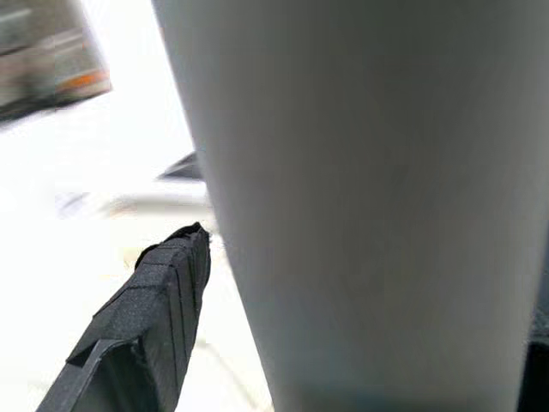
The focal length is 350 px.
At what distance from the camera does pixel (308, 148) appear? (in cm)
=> 5.1 cm.
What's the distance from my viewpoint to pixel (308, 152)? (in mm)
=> 51 mm.
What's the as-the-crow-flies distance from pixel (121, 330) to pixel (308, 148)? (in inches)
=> 1.8 in.
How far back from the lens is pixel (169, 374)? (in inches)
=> 2.6 in.
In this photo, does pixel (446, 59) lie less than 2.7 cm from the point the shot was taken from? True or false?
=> False.
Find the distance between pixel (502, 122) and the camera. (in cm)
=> 4.9 cm.
